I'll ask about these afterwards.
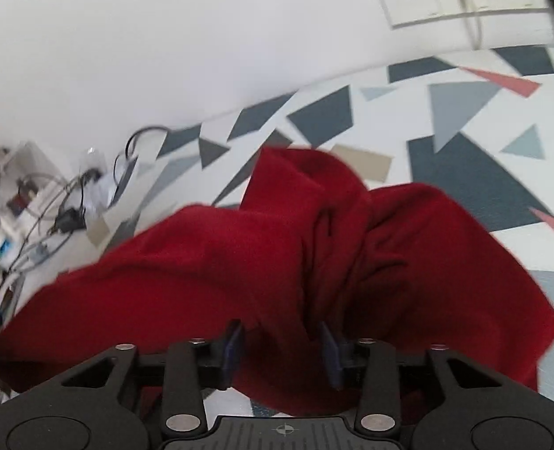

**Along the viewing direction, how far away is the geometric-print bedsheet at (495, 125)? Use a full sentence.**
The camera depth at the geometric-print bedsheet at (495, 125) is 11.6 inches.

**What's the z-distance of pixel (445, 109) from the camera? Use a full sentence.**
The camera sees pixel (445, 109) at a depth of 13.8 inches.

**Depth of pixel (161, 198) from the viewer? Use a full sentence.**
The distance between the camera and pixel (161, 198) comes out to 19.6 inches.

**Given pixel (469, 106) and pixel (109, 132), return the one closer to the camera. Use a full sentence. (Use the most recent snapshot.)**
Comparing pixel (469, 106) and pixel (109, 132), the smaller distance from the camera belongs to pixel (469, 106).

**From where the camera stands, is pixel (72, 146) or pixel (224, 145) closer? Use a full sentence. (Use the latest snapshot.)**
The nearer to the camera, of pixel (72, 146) and pixel (224, 145), is pixel (224, 145).

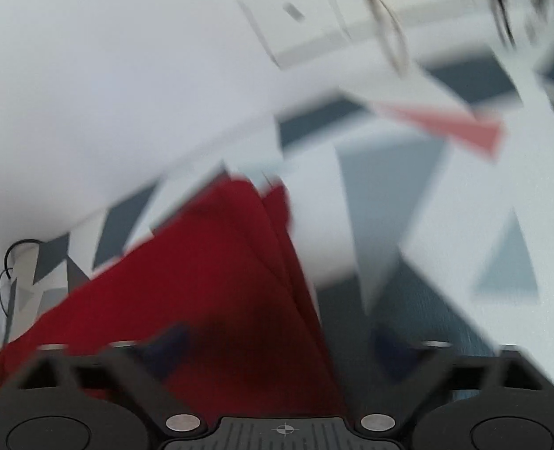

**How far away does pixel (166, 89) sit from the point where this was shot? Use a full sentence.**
Looking through the camera, pixel (166, 89) is about 14.3 inches away.

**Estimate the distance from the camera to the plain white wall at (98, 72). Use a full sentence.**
Measured from the camera, the plain white wall at (98, 72) is 12.9 inches away.

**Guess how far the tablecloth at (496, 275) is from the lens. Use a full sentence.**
The estimated depth of the tablecloth at (496, 275) from the camera is 6.9 inches.

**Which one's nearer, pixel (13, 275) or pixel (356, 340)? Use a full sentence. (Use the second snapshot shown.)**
Comparing pixel (13, 275) with pixel (356, 340), the nearer to the camera is pixel (356, 340).

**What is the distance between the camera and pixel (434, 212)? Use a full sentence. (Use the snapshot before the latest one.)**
Measured from the camera, pixel (434, 212) is 8.9 inches away.

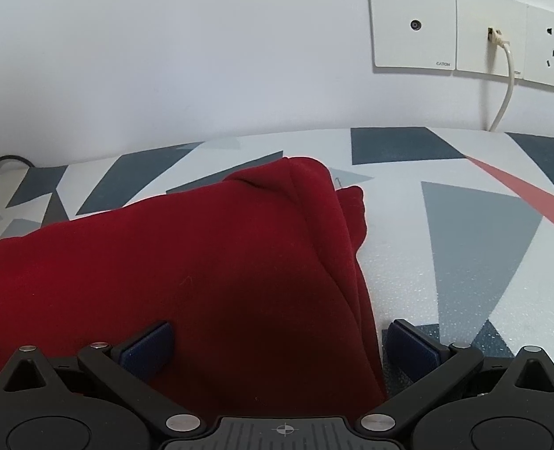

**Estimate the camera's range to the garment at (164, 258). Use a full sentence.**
The camera is separated from the garment at (164, 258) by 6.6 inches.

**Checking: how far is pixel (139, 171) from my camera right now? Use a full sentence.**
Pixel (139, 171) has a depth from the camera of 13.4 inches.

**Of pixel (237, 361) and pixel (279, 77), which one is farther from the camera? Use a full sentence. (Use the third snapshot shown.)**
Of pixel (279, 77) and pixel (237, 361), the one farther from the camera is pixel (279, 77).

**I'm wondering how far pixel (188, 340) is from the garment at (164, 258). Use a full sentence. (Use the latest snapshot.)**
The Euclidean distance from the garment at (164, 258) to pixel (188, 340) measures 2.0 inches.

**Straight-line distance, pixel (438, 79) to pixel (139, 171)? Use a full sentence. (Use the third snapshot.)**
Taking depth into account, pixel (438, 79) and pixel (139, 171) are 13.1 inches apart.

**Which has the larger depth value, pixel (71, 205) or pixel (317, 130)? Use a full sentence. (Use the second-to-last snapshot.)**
In terms of distance to the camera, between pixel (71, 205) and pixel (317, 130) the larger belongs to pixel (71, 205).

